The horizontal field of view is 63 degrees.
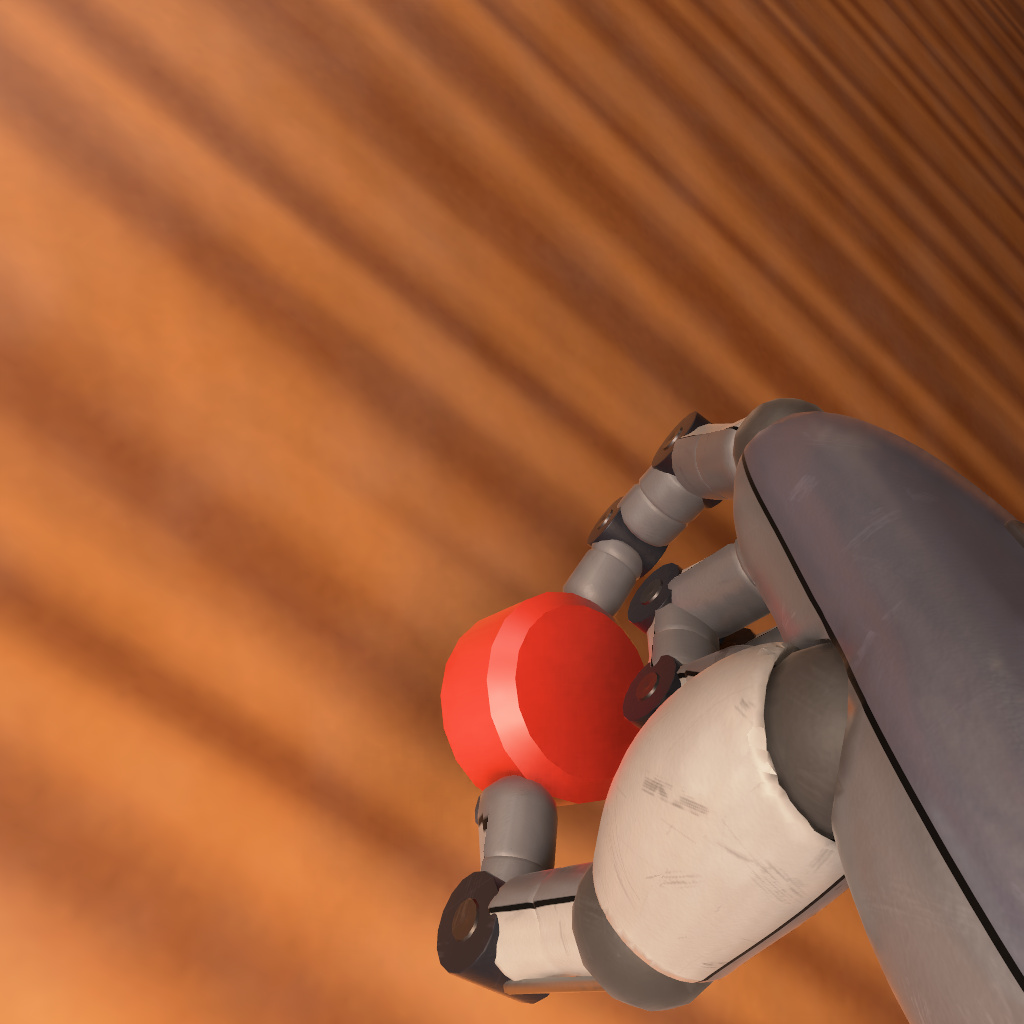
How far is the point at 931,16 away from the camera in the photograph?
26.47 inches

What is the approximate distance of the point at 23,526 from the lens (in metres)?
0.180

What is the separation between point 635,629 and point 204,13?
0.766 ft

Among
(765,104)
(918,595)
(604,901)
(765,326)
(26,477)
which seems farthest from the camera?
(765,104)

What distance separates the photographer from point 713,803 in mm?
96

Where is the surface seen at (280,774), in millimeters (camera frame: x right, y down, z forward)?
(-52, 59, 190)

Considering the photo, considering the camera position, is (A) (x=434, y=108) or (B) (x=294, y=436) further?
(A) (x=434, y=108)

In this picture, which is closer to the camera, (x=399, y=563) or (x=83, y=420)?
(x=83, y=420)

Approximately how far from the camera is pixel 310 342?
0.777 ft

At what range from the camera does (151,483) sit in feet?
0.649

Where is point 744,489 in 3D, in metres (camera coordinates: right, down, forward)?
(0.035, -0.003, 0.125)

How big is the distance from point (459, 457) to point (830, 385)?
211 millimetres

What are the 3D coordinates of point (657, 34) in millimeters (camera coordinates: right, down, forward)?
(72, -235, 413)

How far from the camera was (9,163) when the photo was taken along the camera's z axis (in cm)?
20.8

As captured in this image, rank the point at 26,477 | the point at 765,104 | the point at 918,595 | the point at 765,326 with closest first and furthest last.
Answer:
the point at 918,595, the point at 26,477, the point at 765,326, the point at 765,104

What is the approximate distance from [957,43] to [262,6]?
0.642 meters

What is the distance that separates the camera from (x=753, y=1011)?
235 millimetres

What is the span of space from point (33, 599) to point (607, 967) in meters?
0.136

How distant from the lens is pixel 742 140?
421 millimetres

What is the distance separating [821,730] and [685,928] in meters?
0.033

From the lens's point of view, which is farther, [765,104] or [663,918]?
[765,104]

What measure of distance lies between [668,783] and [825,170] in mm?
449

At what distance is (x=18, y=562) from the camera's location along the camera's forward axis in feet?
0.580
